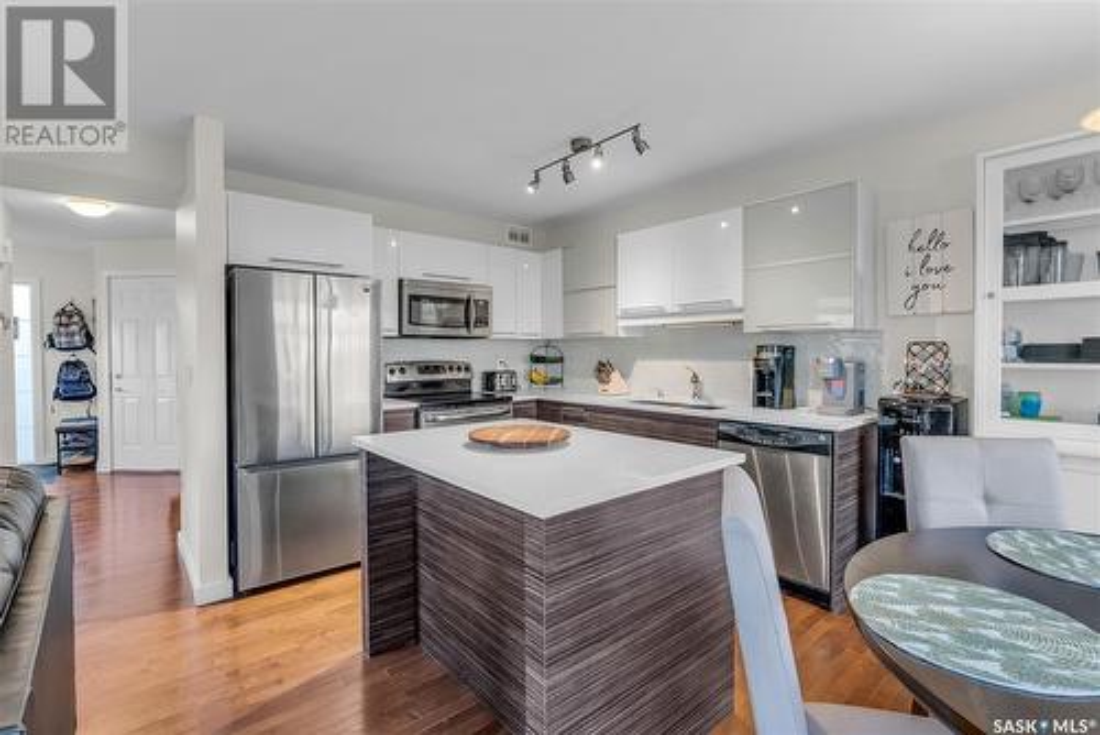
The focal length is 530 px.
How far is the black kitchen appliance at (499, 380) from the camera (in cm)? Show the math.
Edges: (481, 381), (518, 381)
Physical size ≈ 33.9 cm
Size in pixels = 518 - 481 = 37 px
Depth = focal length · physical size / size in pixels = 530 · 33.9 / 37 = 485.6 cm
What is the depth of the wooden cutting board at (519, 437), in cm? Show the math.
Edges: (467, 435), (569, 435)
Physical size ≈ 38.5 cm
Size in pixels = 569 - 467 = 102 px
Depth = focal length · physical size / size in pixels = 530 · 38.5 / 102 = 200.0 cm
